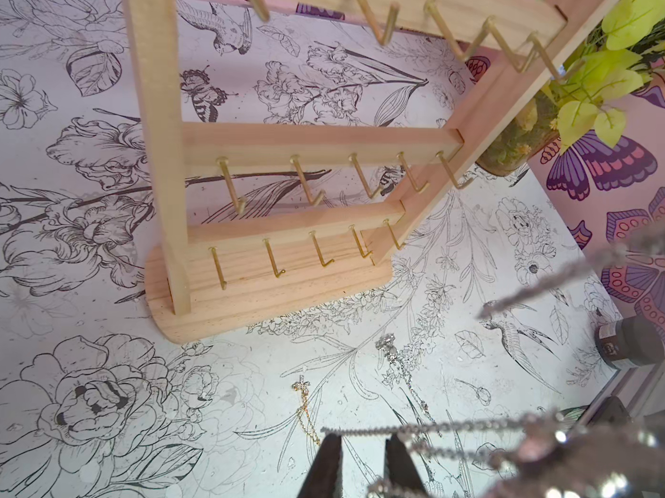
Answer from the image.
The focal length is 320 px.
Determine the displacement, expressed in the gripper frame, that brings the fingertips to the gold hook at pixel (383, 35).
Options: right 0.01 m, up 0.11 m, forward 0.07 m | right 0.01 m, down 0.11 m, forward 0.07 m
right 0.01 m, up 0.11 m, forward 0.07 m
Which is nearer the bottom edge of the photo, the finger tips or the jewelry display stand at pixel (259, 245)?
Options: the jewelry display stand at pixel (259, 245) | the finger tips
the finger tips
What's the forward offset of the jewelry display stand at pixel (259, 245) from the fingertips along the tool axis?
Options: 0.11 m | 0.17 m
0.17 m
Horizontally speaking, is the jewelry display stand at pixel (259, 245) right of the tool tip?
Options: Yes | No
No
